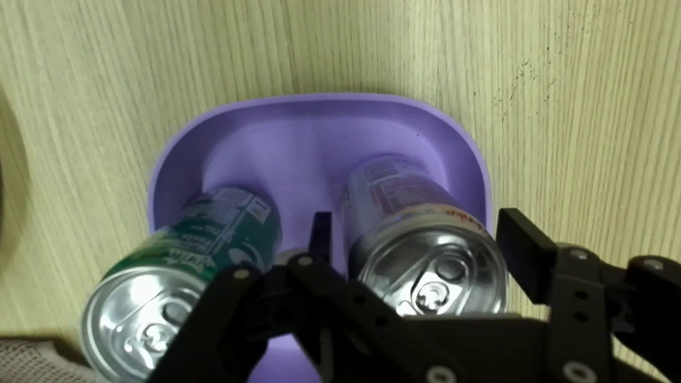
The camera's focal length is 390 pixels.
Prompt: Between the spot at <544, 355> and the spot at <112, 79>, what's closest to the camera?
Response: the spot at <544, 355>

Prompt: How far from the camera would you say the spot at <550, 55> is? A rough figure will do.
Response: 21 centimetres

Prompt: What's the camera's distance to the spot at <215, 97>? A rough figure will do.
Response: 22 centimetres

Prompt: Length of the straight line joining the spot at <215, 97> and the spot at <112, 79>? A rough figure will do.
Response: 6 centimetres

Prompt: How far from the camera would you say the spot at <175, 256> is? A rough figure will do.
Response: 14 centimetres

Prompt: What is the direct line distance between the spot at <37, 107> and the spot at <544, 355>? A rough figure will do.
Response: 26 centimetres

